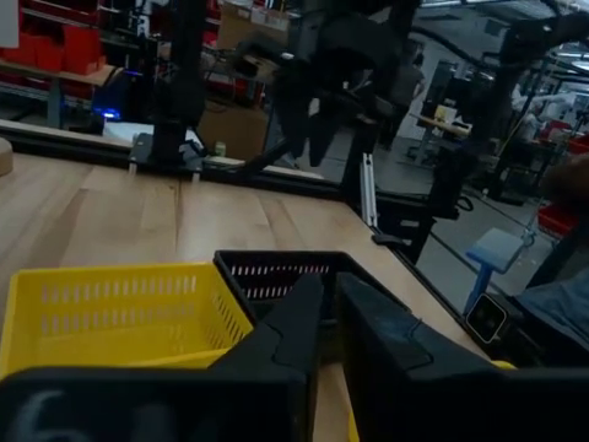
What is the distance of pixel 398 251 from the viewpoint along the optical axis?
2.150ft

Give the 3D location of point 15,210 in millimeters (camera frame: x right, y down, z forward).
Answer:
(-337, -13, 478)

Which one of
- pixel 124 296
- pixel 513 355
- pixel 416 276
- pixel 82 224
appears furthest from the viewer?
pixel 416 276

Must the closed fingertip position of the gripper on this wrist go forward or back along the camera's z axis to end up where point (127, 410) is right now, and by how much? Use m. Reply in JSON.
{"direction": "back", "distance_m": 0.075}

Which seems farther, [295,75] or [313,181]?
[313,181]

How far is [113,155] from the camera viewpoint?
705 mm

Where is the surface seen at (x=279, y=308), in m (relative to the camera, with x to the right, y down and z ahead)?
(-0.003, 0.018, 0.081)

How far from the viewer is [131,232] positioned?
49.9cm

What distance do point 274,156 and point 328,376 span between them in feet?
1.635

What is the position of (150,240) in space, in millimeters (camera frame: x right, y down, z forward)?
(-179, 24, 493)

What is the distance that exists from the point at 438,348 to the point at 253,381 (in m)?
0.042

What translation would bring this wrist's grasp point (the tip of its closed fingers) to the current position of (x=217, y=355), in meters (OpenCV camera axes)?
(-0.063, 0.071, 0.158)

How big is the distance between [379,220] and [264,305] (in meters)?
0.439

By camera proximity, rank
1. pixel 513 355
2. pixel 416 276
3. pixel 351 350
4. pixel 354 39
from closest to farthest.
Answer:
pixel 351 350
pixel 354 39
pixel 513 355
pixel 416 276

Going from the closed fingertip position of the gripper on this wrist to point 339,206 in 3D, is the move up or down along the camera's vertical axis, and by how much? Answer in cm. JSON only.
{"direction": "up", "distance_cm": 4.8}

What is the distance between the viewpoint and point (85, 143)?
72.7 centimetres

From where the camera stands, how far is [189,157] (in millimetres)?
744

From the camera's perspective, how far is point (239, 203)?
0.682 m

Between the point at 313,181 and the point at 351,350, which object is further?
the point at 313,181

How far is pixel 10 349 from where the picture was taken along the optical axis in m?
0.223

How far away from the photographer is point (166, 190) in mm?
652

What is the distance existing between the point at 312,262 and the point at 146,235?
0.718 feet

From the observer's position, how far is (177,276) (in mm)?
340

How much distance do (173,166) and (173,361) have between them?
20.04 inches

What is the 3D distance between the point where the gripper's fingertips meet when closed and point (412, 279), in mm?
495

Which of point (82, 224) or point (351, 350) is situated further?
point (82, 224)

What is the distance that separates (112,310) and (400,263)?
42.8cm
